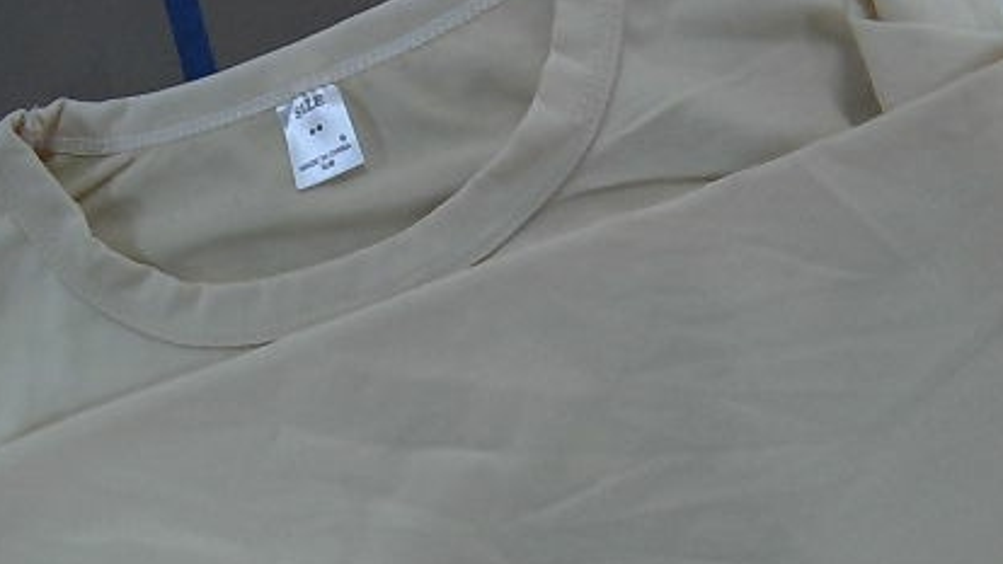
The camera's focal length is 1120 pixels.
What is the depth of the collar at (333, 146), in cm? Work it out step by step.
Actual span ≈ 17.4 cm
Edge pixels: (57, 272), (622, 15)
Apparent span = sqrt((622 - 57)^2 + (272 - 15)^2) = 621 px
Depth = focal length * actual span / apparent span = 1120 * 17.4 / 621 = 31.4 cm
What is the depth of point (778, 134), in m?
0.274
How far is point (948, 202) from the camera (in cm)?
24.6
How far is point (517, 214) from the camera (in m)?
0.288
